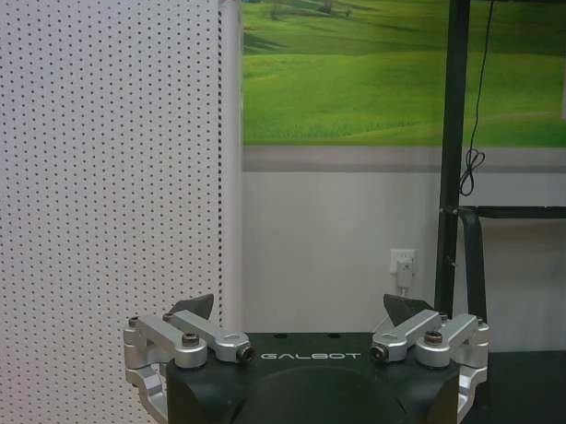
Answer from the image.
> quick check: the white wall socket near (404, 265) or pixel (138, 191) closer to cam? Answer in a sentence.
Pixel (138, 191) is the nearer one.
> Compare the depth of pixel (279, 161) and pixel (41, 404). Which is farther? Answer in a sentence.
It would be pixel (279, 161).
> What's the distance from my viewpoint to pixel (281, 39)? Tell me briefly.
Roughly 113.5 cm from the viewpoint.
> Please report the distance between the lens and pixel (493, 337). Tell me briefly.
123.8 cm or so.
